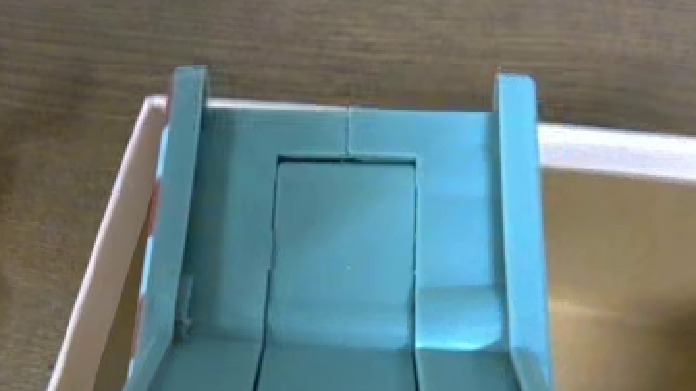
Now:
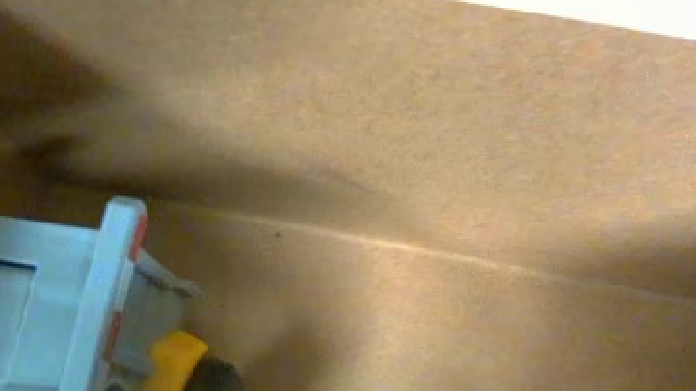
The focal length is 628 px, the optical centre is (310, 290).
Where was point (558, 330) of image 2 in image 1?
[676, 363]
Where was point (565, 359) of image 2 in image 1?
[684, 386]
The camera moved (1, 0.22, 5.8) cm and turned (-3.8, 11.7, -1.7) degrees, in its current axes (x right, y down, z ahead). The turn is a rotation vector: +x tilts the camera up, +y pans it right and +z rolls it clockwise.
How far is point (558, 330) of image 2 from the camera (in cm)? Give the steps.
Same point in image 1: (676, 363)
Lens distortion: small
Corrected for the turn = (676, 363) rotated by (3.8, -11.7, 1.7) degrees = (518, 324)
Shift in x = 518 - 558 = -40 px
Pixels from centre = 518 - 310 = 208 px
Depth = (focal length · move right - pixels from centre · move ahead) / shift = (628 · 1 - 208 · 5.8) / (-40) = (628 - 1206.4) / (-40) = -578.4 / (-40) = 14.5 cm
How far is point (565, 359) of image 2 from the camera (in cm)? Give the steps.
Same point in image 1: (684, 386)
Lens distortion: small
Corrected for the turn = (684, 386) rotated by (3.8, -11.7, 1.7) degrees = (523, 345)
Shift in x = 523 - 565 = -42 px
Pixels from centre = 523 - 310 = 213 px
Depth = (focal length · move right - pixels from centre · move ahead) / shift = (628 · 1 - 213 · 5.8) / (-42) = (628 - 1235.4) / (-42) = -607.4 / (-42) = 14.5 cm
